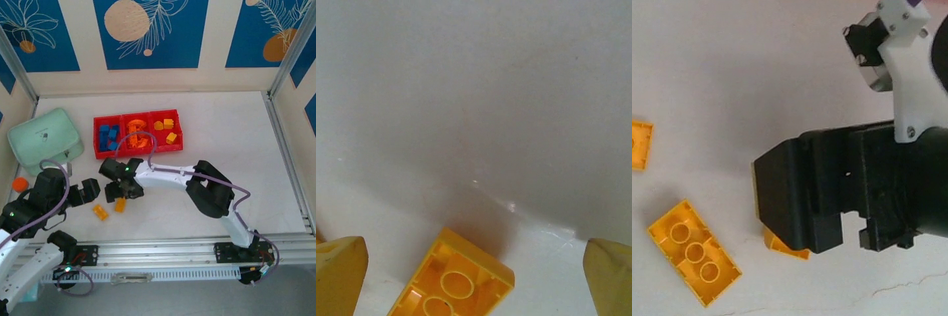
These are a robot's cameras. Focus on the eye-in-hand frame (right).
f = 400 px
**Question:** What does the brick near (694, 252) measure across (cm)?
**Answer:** Close to 3.0 cm.

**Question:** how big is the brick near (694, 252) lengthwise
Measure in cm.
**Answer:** It's about 6.2 cm long.

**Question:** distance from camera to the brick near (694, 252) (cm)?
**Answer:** Estimated at 25.0 cm.

